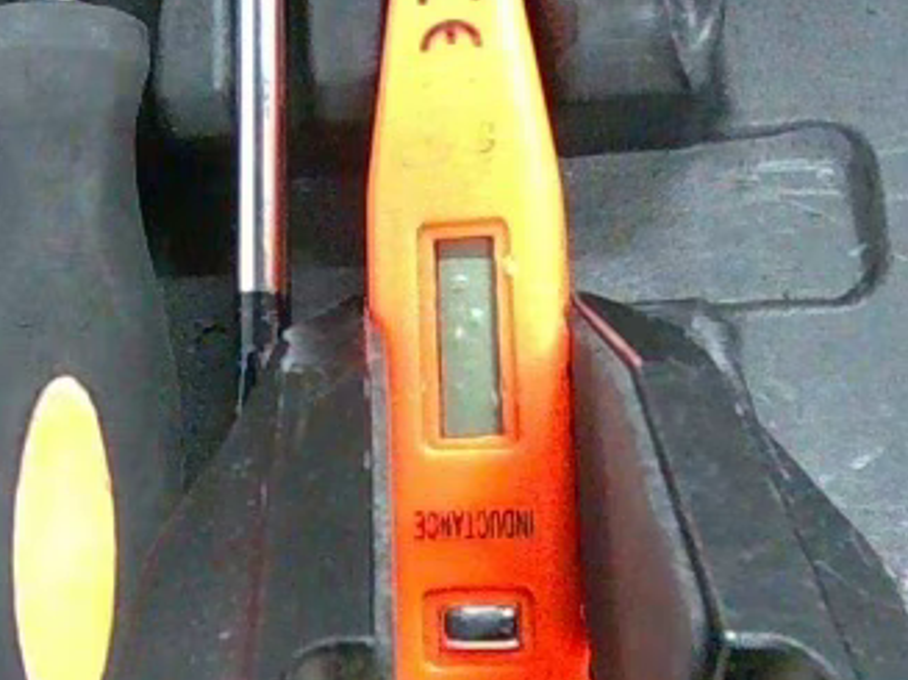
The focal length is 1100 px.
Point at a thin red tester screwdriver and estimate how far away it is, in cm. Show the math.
Position in the image: (470, 159)
Edge pixels: (367, 311), (569, 303)
Size in pixels = sqrt((569 - 367)^2 + (311 - 303)^2) = 202 px
Actual size ≈ 1.7 cm
Distance from the camera = focal length * actual size / size in pixels = 1100 * 1.7 / 202 = 9.3 cm
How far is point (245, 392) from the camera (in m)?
0.10
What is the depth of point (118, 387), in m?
0.09
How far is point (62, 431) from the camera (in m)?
0.09
